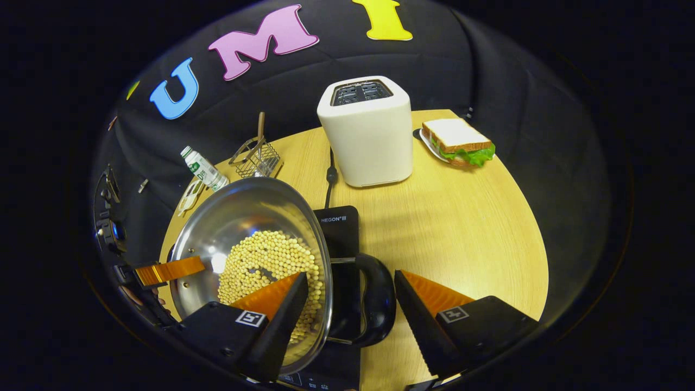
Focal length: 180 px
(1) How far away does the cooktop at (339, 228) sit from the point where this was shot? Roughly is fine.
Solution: 21 centimeters
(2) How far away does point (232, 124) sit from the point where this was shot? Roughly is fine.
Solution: 56 centimeters
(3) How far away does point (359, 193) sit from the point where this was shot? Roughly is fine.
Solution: 30 centimeters
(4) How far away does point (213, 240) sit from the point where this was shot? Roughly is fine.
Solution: 21 centimeters
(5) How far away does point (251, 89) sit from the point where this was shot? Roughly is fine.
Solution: 45 centimeters
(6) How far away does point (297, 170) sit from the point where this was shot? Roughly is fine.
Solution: 40 centimeters
